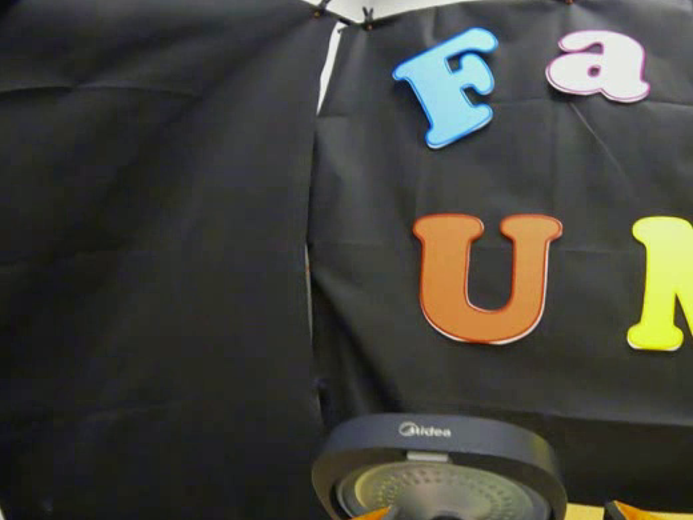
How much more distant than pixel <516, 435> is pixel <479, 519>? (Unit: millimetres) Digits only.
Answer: 60
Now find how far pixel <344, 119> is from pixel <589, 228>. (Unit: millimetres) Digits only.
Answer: 669
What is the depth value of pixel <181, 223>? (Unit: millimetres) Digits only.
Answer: 858
